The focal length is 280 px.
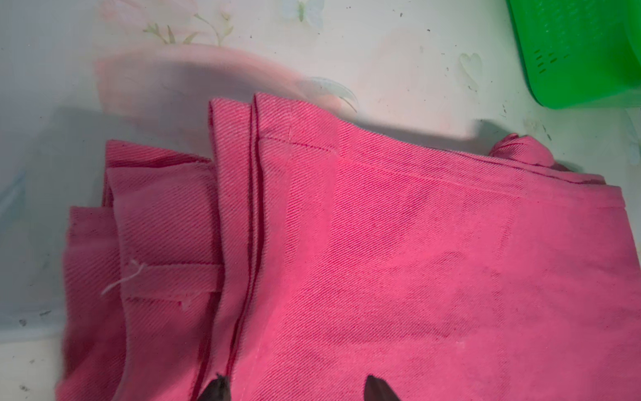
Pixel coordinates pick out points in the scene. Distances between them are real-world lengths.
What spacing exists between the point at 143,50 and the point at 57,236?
11.4 cm

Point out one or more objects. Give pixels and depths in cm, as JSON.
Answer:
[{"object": "pants", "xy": [380, 259], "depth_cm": 18.5}, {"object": "basket", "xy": [579, 43], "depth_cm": 31.5}]

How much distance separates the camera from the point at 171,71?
17.6 cm

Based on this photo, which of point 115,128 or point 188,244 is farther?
point 115,128

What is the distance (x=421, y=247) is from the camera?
20.1 centimetres

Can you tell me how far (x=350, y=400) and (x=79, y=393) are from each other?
143mm

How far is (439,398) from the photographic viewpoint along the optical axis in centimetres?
19.5

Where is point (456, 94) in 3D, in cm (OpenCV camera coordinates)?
(13.3, -9.7, 30.0)

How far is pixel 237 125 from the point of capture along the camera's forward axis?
0.412 feet

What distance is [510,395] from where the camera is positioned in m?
0.23

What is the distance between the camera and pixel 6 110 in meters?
0.13

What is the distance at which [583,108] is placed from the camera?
41.6cm

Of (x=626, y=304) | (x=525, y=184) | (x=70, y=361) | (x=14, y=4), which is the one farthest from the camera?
(x=626, y=304)

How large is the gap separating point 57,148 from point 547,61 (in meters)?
0.45

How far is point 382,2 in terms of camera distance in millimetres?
275

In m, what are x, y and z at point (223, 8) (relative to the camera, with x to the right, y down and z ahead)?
(-0.070, -0.126, 0.201)

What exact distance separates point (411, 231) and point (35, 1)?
0.842ft

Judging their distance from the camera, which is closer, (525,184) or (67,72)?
(67,72)
